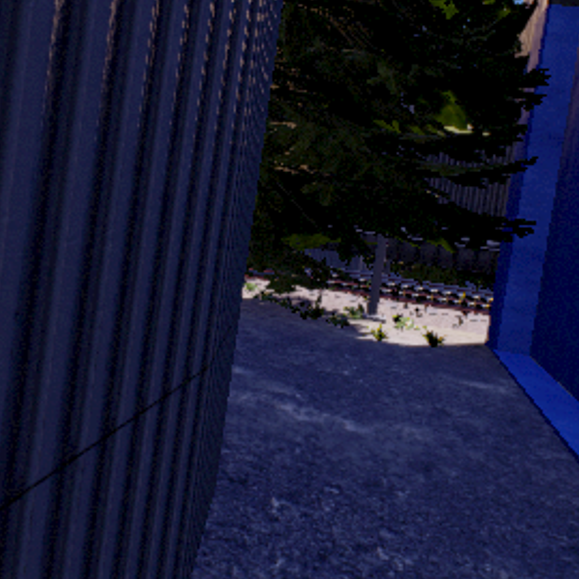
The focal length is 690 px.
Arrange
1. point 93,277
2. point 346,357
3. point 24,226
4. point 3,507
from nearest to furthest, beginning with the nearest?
point 24,226 < point 3,507 < point 93,277 < point 346,357

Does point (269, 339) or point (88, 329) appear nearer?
point (88, 329)

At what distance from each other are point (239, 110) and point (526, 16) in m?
25.0

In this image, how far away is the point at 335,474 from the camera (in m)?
4.26

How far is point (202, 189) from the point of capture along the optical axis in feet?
6.07

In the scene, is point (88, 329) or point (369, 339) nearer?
point (88, 329)

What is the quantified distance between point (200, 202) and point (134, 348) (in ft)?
1.65

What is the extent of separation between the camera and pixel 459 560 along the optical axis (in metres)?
3.40

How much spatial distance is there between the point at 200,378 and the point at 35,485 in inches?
39.7

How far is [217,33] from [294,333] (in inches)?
306

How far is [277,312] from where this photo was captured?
11.4 m

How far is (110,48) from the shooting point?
1.16m

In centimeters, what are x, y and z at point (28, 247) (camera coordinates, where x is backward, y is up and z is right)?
(-101, 7, -40)

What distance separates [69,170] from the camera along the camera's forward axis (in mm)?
1091

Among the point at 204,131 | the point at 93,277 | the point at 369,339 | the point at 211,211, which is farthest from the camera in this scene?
the point at 369,339

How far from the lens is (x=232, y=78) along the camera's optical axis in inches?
77.5

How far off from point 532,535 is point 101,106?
3530mm

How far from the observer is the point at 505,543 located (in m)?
3.68

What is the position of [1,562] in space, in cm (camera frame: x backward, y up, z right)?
(-109, -43, -46)

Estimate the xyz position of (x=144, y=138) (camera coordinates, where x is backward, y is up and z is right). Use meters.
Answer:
(-1.38, 0.32, -0.30)

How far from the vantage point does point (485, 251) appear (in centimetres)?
1725

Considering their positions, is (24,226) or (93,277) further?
(93,277)

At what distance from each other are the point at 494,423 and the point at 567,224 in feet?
12.9
